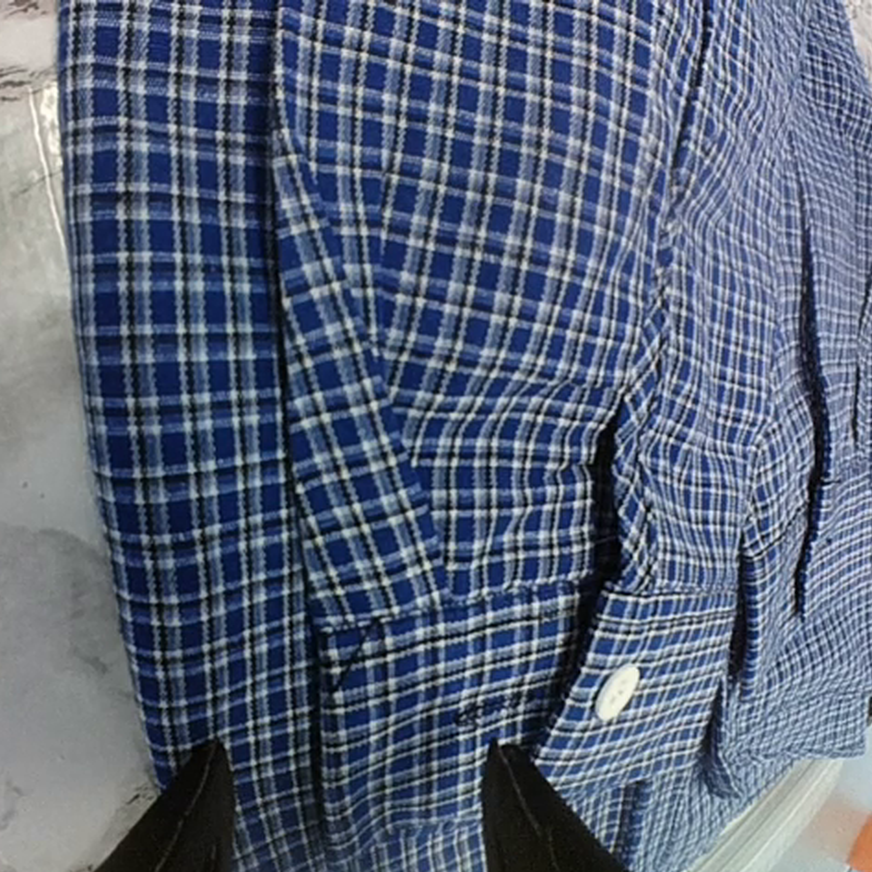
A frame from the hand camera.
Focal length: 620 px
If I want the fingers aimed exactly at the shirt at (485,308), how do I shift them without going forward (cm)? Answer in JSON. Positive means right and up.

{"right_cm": 1.9, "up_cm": 6.9}

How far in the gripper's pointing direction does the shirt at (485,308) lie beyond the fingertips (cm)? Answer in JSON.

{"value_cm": 2.8}

